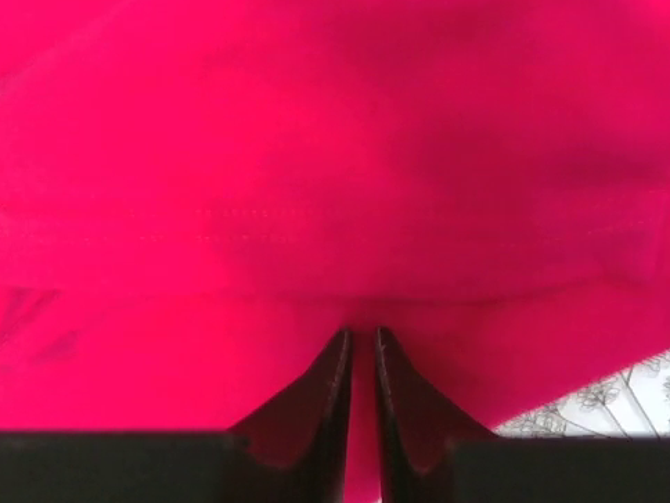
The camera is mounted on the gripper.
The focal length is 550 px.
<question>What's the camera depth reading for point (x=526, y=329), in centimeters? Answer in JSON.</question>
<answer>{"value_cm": 13.8}</answer>
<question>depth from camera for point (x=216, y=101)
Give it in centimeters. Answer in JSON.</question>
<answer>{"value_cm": 13.9}</answer>
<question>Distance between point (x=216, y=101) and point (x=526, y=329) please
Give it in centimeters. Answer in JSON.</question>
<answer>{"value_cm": 9.8}</answer>
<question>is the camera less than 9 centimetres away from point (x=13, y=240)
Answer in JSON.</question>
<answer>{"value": false}</answer>
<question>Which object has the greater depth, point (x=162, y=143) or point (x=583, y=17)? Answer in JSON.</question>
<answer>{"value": "point (x=162, y=143)"}</answer>
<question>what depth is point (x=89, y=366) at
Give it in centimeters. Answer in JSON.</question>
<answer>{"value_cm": 15.9}</answer>
